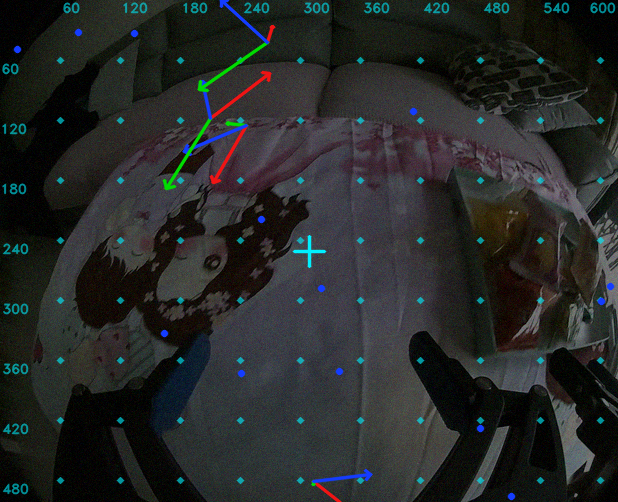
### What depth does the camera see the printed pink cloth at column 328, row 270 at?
21.7 centimetres

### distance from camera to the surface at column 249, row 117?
41.1 centimetres

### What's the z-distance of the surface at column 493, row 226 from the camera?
17.4 centimetres

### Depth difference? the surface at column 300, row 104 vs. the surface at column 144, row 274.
22.8 centimetres

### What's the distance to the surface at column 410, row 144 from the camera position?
30.9 centimetres

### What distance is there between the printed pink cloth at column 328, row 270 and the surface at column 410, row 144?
25.5 centimetres

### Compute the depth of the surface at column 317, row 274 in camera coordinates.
21.5 centimetres

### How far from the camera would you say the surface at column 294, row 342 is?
18.8 centimetres

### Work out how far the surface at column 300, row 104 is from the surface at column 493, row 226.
47.3 centimetres

